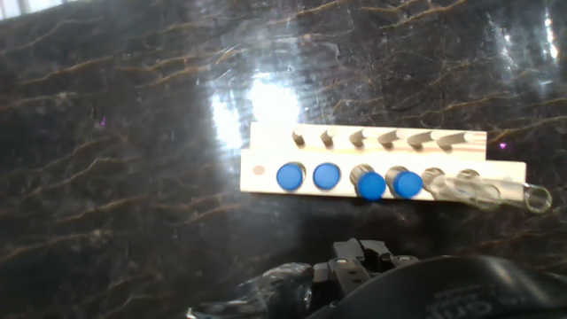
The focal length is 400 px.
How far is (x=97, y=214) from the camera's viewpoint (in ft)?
1.355

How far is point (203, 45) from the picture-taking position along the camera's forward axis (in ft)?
1.351

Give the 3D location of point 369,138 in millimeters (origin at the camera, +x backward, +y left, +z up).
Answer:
(-402, -81, 24)

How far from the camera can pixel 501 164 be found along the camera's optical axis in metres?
0.335

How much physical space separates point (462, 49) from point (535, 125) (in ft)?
0.358

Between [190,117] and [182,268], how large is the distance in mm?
156

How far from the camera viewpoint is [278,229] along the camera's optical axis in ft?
1.363

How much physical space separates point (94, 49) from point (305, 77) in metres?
0.217

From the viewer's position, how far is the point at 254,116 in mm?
413

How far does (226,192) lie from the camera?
0.414m

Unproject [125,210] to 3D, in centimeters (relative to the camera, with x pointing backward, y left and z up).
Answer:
(-41.3, 16.8, -5.0)

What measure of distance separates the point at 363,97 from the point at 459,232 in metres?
0.172

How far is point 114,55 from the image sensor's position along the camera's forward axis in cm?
41.1

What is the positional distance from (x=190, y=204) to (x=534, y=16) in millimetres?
405

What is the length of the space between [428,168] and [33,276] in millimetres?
401

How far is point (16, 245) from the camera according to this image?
0.411 meters

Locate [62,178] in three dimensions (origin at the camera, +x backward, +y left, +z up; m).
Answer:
(-0.412, 0.232, -0.017)

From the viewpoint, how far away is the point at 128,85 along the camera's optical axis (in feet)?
1.351
